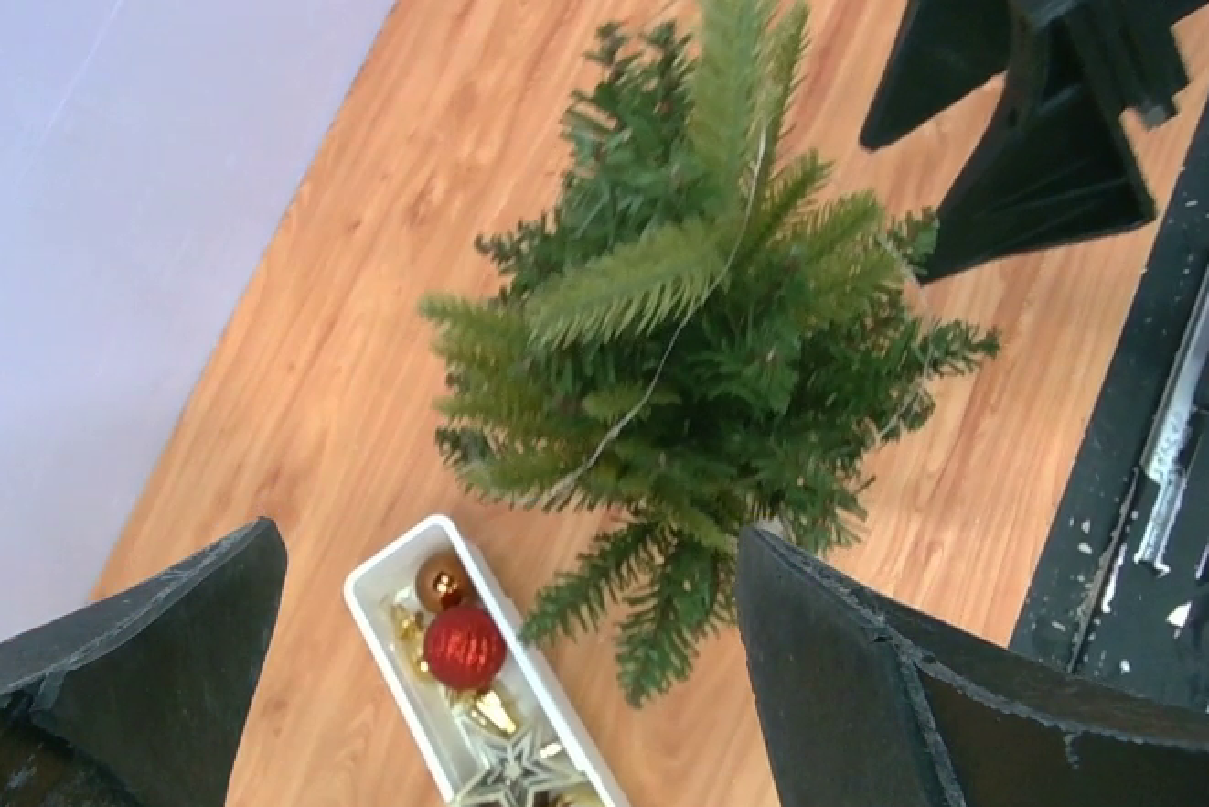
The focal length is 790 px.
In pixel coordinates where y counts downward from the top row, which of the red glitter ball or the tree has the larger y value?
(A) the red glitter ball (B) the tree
A
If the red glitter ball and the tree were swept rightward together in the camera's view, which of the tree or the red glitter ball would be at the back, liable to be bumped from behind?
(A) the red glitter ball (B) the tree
A
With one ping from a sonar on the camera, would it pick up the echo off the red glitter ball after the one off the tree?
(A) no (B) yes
B
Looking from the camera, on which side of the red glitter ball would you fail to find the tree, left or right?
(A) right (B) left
B
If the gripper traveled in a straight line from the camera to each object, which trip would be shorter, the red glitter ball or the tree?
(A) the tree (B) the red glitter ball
A
